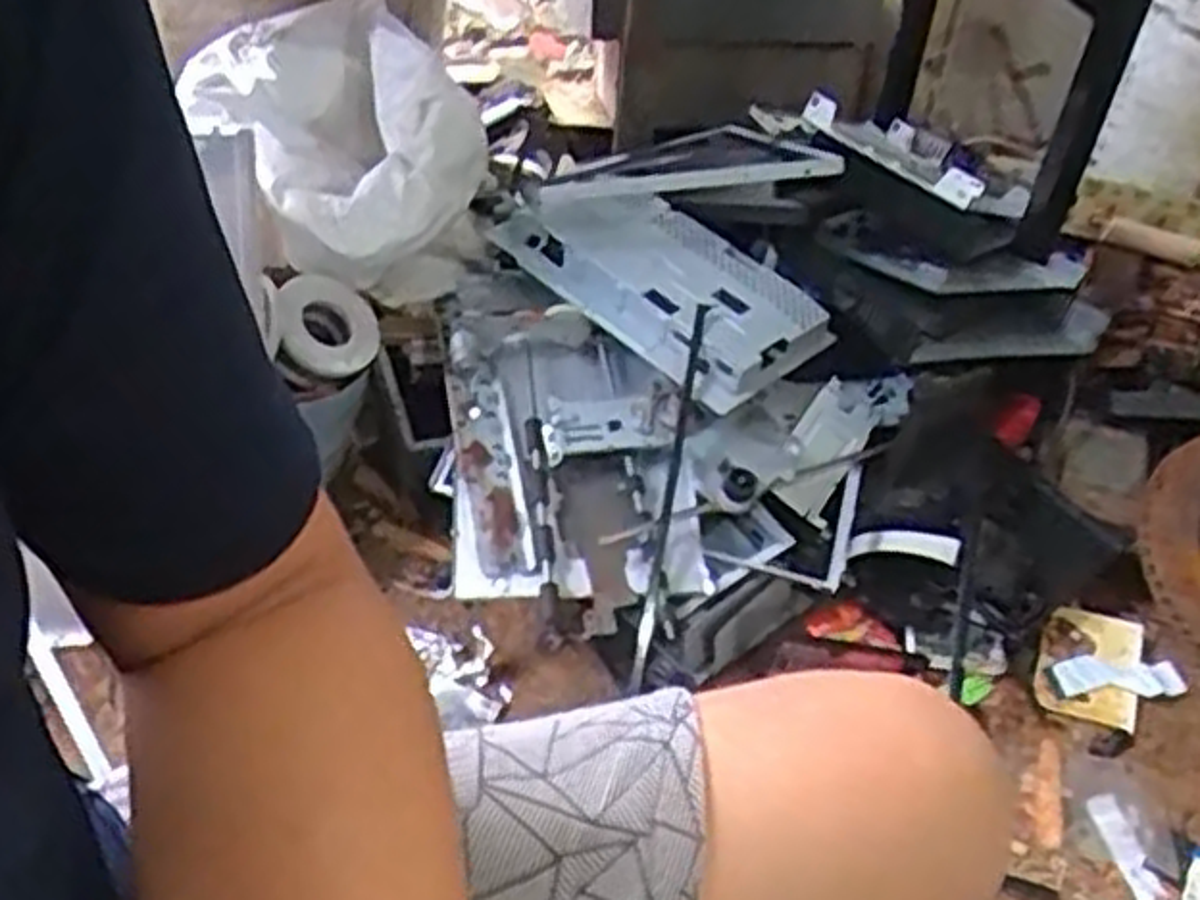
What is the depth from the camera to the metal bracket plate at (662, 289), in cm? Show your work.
Opposite edges: (527, 205), (770, 383)
Actual span parallel to the image plane ≈ 28.4 cm
Apparent span = √((770 - 527)² + (383 - 205)²) = 301 px
Focal length ≈ 1180 px
Depth = focal length · actual span / apparent span = 1180 · 28.4 / 301 = 111.3 cm
